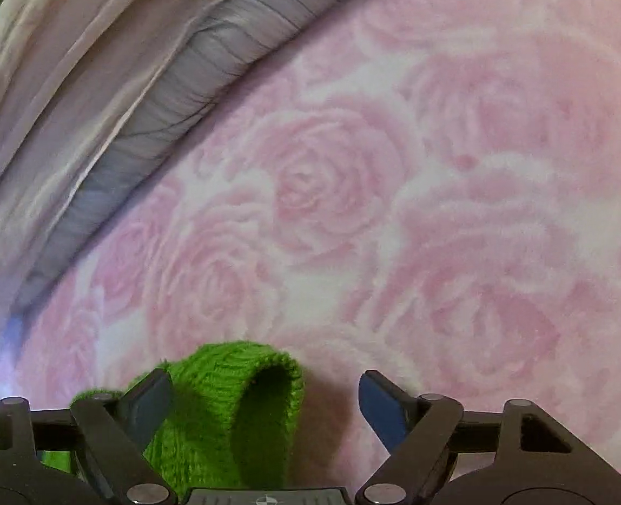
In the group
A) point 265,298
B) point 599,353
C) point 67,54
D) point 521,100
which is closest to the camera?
point 599,353

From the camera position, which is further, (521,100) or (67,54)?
(67,54)

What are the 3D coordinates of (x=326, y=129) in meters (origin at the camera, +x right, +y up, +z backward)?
(0.011, 0.078, -0.247)

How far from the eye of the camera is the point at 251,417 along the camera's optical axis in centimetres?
13.8

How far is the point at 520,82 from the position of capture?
173 mm

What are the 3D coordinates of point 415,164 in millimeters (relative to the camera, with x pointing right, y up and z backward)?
(53, 44, -195)

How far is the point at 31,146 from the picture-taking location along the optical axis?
34.5cm

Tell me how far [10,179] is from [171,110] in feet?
0.703

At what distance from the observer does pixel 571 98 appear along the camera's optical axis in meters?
0.151

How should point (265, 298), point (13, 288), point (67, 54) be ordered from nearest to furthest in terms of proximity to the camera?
point (265, 298), point (67, 54), point (13, 288)

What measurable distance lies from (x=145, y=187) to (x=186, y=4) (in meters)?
0.185

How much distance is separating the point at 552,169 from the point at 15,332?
0.707m

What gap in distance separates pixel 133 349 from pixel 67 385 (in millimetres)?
123

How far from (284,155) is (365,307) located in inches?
5.03

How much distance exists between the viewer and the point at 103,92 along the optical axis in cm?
32.7

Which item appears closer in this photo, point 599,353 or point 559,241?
point 599,353

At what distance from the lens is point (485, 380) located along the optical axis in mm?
134

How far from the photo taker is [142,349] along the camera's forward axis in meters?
0.272

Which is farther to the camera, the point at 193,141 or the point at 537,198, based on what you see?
the point at 193,141

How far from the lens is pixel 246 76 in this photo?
13.53 inches

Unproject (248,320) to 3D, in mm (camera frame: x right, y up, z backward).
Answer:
(-35, -38, -222)

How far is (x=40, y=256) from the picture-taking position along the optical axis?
16.91 inches

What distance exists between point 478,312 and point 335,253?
8.1 cm
